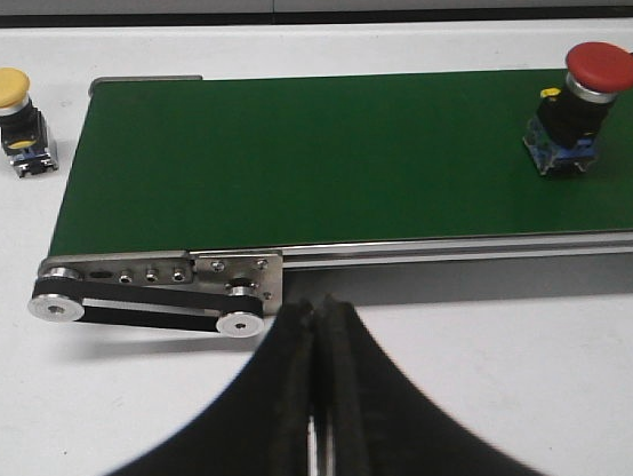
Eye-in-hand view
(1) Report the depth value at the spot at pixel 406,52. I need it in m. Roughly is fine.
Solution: roughly 0.54 metres
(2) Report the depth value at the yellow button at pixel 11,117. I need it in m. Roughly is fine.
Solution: roughly 0.39 metres
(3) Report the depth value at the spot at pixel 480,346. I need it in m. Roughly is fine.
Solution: roughly 0.36 metres
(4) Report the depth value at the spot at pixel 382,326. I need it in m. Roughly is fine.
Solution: roughly 0.37 metres
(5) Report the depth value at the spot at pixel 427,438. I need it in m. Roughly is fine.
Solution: roughly 0.07 metres
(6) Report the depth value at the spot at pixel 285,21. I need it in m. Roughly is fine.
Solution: roughly 0.57 metres
